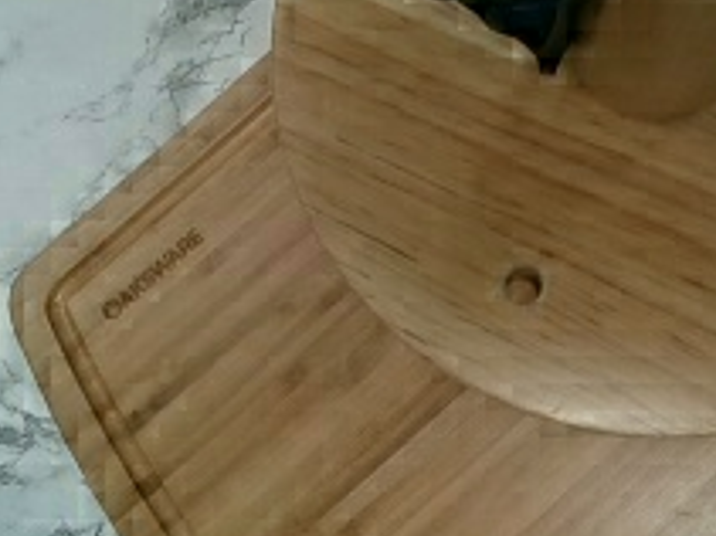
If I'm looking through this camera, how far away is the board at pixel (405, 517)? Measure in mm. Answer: Looks like 385 millimeters.
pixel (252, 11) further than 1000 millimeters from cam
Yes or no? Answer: No
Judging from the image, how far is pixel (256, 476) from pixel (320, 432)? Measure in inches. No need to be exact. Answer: 1 inch
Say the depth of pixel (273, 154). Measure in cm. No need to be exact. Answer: 43 centimeters or so.
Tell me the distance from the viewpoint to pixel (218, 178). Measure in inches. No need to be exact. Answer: 17 inches from the camera.
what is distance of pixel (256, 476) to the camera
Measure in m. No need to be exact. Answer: Approximately 0.40 meters.
